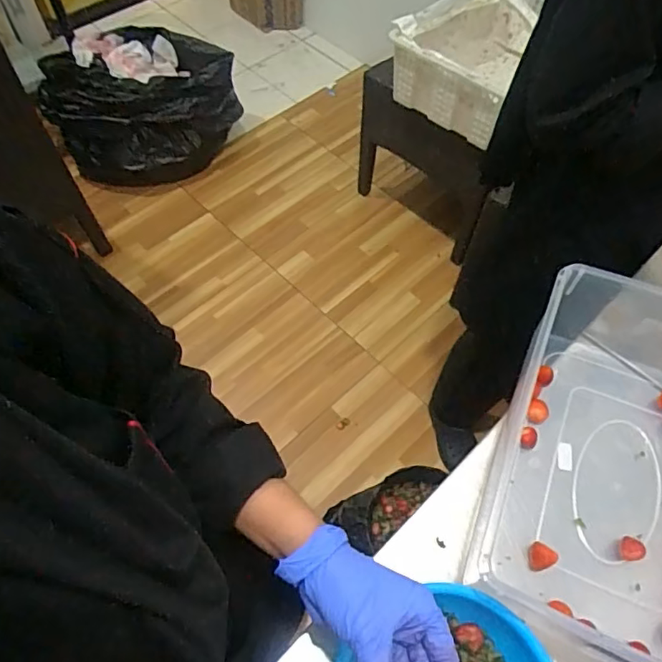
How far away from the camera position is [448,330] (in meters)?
1.55

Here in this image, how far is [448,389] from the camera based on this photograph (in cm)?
144.1

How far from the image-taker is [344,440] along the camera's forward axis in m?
1.38

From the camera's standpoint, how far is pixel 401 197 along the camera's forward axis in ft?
6.00

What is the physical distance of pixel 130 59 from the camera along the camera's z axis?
64.56 inches

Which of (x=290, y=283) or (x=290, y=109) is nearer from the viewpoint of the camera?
(x=290, y=283)

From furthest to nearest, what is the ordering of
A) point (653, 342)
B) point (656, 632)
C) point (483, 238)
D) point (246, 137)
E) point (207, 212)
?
point (246, 137) > point (207, 212) > point (483, 238) > point (653, 342) > point (656, 632)

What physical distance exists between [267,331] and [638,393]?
1.06 meters

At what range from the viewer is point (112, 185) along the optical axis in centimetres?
170.2

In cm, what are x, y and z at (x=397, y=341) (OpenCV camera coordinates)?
(19.4, 3.0, 155.7)

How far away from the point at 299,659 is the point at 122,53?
1.68 m

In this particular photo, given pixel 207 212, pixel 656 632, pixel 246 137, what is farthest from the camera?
pixel 246 137

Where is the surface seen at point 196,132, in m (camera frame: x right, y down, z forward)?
(-0.417, -0.615, 1.674)

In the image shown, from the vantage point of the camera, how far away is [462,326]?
1554 millimetres

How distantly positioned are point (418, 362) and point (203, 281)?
69.3cm

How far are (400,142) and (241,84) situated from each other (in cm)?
90.6

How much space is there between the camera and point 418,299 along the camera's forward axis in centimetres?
161.5

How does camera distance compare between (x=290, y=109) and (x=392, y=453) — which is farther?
(x=290, y=109)

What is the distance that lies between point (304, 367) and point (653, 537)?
1.02 meters

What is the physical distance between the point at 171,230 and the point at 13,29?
0.90m

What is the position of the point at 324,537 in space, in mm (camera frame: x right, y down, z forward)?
(-4, 136, 356)

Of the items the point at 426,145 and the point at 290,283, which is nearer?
the point at 426,145

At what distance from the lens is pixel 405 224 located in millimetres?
1703
